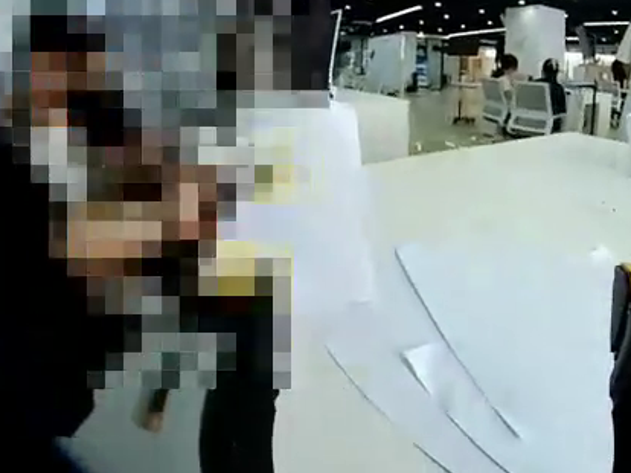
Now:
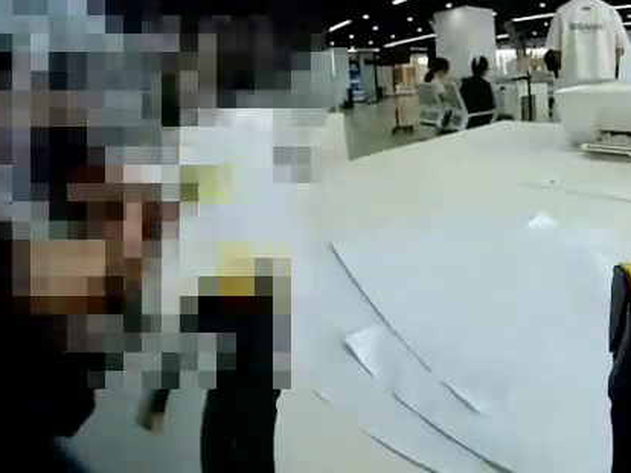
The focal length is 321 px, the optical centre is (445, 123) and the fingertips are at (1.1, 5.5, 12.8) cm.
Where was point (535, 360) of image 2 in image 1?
[577, 395]
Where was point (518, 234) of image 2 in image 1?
[578, 264]
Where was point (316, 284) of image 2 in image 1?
[377, 290]
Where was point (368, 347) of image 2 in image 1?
[425, 363]
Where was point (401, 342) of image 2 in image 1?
[458, 362]
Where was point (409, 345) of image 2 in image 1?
[465, 366]
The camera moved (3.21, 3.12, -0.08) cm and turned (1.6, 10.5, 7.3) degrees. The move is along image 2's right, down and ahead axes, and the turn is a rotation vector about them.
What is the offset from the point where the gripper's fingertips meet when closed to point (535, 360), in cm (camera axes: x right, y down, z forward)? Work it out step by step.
Match in image 1: (577, 395)
Lens distortion: too large to triangulate
Estimated depth ≈ 17.1 cm
Right of the camera ≈ 6.3 cm
Down from the camera ≈ 16.5 cm
From the fingertips = (right, down, depth) − fingertips = (6.3, 16.5, 17.1) − (1.1, 5.5, 12.8) = (5.2, 11.0, 4.3) cm
If I closed now, would that point be between the fingertips? no
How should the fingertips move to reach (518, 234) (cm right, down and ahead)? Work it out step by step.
Match in image 1: (578, 264)
Lens distortion: too large to triangulate
Estimated depth ≈ 36.8 cm
Right of the camera ≈ 9.0 cm
Down from the camera ≈ 13.5 cm
From the fingertips = (right, down, depth) − fingertips = (9.0, 13.5, 36.8) − (1.1, 5.5, 12.8) = (7.9, 8.0, 24.0) cm
If I closed now, would that point be between the fingertips? no
